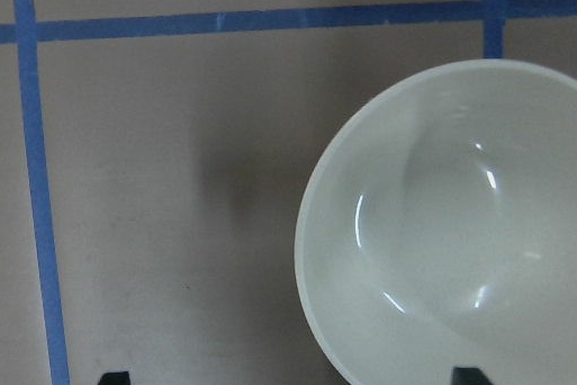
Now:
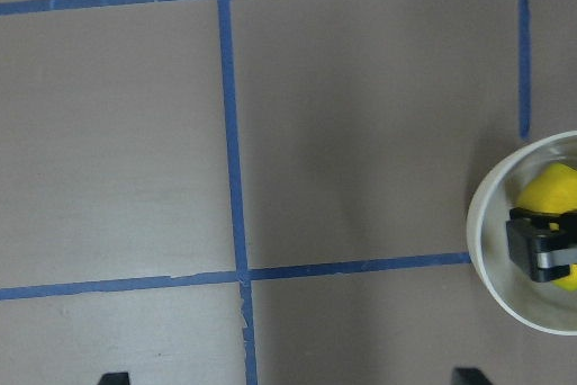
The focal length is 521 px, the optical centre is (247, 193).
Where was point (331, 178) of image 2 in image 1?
out of view
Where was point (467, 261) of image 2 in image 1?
out of view
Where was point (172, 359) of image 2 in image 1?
out of view
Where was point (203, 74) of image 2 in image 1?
[450, 141]
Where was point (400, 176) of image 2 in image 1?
out of view
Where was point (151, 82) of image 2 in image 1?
[368, 151]
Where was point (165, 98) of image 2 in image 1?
[389, 175]
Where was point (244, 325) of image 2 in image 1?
out of view
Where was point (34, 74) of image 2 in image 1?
[184, 133]
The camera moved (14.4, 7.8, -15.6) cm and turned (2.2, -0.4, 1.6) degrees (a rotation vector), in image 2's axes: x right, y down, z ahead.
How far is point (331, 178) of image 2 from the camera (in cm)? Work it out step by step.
In image 1: out of view, so can't triangulate
Estimated depth ≈ 43.9 cm
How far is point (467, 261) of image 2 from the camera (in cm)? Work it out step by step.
In image 1: out of view, so can't triangulate
Estimated depth ≈ 44.7 cm
